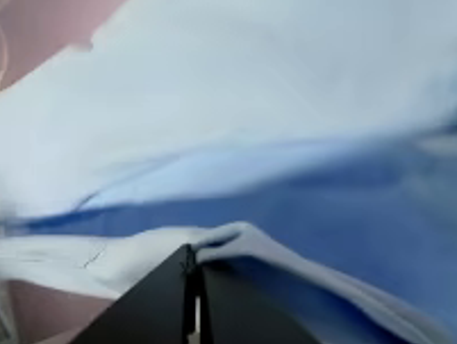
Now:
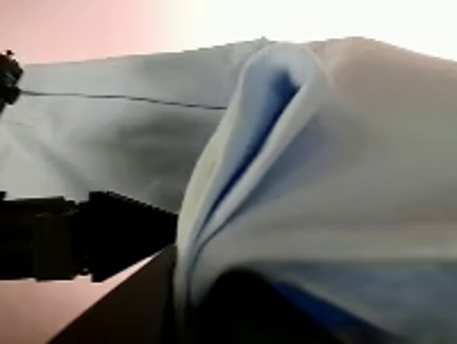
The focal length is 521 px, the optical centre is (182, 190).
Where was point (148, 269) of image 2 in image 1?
on the gripper
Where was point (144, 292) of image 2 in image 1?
on the gripper
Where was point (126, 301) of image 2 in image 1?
on the gripper
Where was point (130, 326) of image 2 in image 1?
on the gripper
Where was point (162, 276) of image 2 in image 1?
on the gripper
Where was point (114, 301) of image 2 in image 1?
on the gripper
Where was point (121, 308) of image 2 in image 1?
on the gripper
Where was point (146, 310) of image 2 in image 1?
on the gripper
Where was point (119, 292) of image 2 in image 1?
on the gripper
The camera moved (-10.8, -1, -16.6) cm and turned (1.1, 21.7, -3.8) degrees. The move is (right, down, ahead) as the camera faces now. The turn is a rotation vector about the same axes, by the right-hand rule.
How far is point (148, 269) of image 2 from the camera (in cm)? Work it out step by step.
Same point in image 1: it moves with the camera, so can't triangulate
Estimated depth ≈ 14.2 cm
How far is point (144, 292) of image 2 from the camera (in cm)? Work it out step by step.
Same point in image 1: it moves with the camera, so can't triangulate
Estimated depth ≈ 12.6 cm
